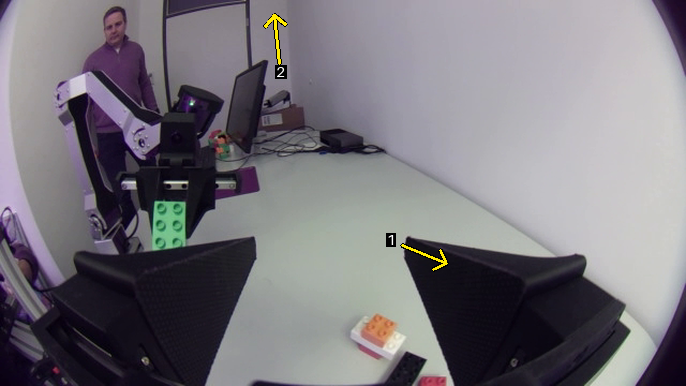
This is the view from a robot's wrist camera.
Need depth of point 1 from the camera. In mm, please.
76 millimetres

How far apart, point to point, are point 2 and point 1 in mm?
2967 millimetres

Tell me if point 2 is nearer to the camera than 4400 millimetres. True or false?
true

